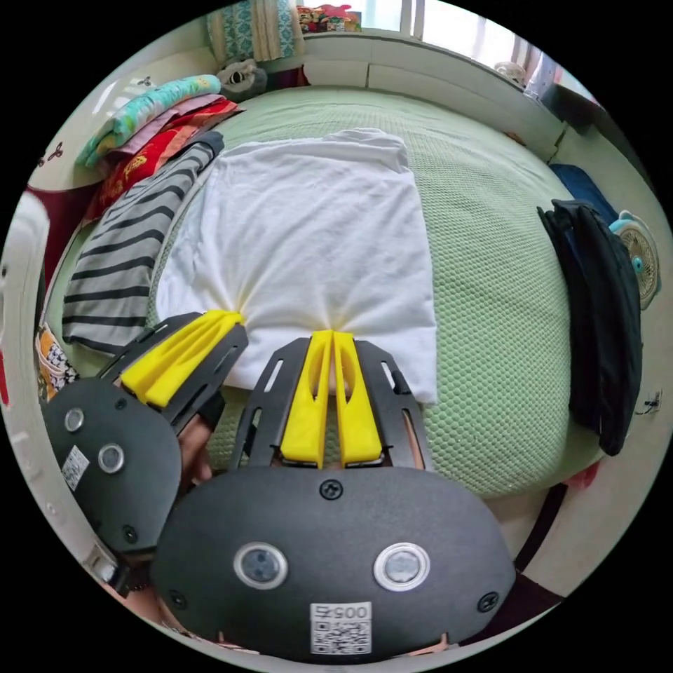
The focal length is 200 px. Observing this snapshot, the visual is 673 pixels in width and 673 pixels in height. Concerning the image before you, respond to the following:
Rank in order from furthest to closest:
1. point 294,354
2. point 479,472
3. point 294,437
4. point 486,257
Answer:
point 486,257, point 479,472, point 294,354, point 294,437

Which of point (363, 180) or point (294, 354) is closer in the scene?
point (294, 354)

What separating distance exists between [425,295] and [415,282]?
0.014 m

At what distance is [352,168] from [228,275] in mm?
205

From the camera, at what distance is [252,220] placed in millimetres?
164

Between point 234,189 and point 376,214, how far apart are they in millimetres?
169

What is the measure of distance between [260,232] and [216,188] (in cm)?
10.7

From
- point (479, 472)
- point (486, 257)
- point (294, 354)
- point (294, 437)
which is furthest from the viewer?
point (486, 257)

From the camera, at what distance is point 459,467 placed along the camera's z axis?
12.7 centimetres

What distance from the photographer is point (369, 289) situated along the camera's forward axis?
15.5cm

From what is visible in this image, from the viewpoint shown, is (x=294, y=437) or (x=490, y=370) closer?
(x=294, y=437)

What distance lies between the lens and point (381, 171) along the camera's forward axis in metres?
0.198

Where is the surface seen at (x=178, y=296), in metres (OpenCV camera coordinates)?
(-0.157, -0.044, 0.151)

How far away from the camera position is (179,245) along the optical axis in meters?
0.166

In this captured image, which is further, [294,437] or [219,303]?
[219,303]

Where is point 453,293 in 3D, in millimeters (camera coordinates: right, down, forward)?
(108, -45, 163)

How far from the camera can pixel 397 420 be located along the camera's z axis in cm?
6.8

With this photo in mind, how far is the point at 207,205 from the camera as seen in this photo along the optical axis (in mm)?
161

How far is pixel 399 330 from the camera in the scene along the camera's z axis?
14.9cm

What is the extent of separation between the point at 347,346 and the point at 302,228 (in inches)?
5.15

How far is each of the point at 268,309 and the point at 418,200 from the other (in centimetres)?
20.6

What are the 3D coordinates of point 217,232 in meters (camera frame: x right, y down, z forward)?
(-0.123, -0.111, 0.160)

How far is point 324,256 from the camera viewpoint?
160mm
